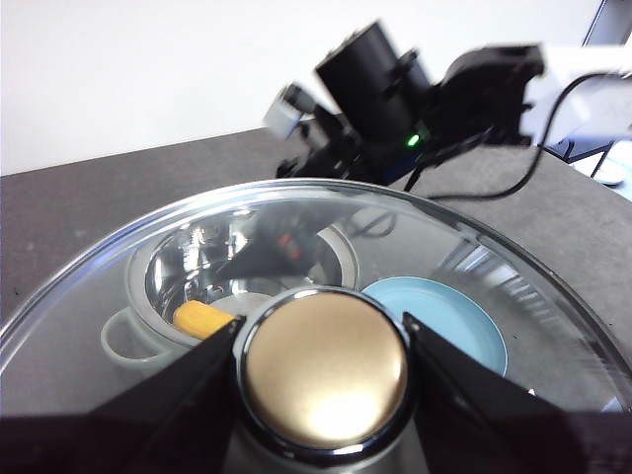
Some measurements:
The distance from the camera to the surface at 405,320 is 124 mm.
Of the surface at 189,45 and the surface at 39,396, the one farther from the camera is the surface at 189,45.
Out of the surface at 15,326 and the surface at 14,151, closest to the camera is the surface at 15,326.
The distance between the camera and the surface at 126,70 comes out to 770 mm.
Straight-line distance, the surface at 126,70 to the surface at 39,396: 737 mm.
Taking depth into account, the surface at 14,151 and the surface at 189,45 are 343 mm apart.
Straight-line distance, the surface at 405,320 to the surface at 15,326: 140 mm.
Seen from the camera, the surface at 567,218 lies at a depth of 832 mm.
